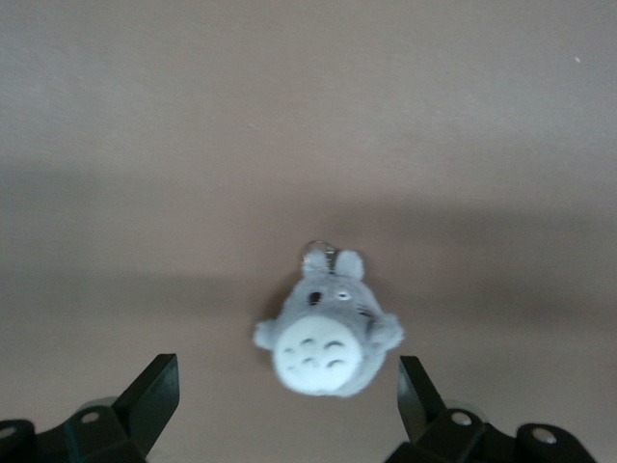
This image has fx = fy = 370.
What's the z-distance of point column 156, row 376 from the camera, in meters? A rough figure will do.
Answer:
0.13
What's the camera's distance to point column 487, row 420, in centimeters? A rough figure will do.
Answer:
35
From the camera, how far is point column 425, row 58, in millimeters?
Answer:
276
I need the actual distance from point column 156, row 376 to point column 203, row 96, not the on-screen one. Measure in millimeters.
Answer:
197
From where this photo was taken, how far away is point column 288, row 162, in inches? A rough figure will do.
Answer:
11
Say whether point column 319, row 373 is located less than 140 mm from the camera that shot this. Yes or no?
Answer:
No
